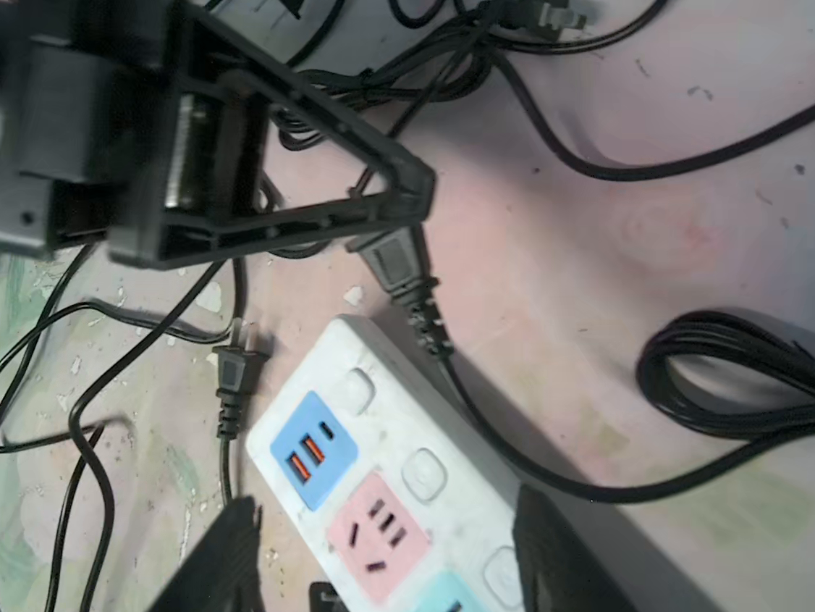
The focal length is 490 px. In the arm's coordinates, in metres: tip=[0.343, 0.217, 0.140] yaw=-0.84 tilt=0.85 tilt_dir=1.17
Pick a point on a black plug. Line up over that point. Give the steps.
Black plug: pixel (390, 254)
Going straight down, the gripper lands at: (502, 451)
Error right in the image ~ -0.015 m
Error up in the image ~ 0.059 m
Image right, in the arm's axes = (cos(yaw), sin(yaw)) = (cos(-0.84), sin(-0.84)) = (0.667, -0.745)
Image up, in the arm's axes = (-sin(yaw), cos(yaw)) = (0.745, 0.667)
Move = error right * image right + error up * image up = -0.015 * (0.667, -0.745) + 0.059 * (0.745, 0.667) = (0.034, 0.051) m
Goal = tip + move = (0.343, 0.217) + (0.034, 0.051) = (0.377, 0.268) m
Distance to move = sqrt(0.034**2 + 0.051**2) = 0.061 m
Already lined up (within 0.02 m)? 0.061 >= 0.02, so no
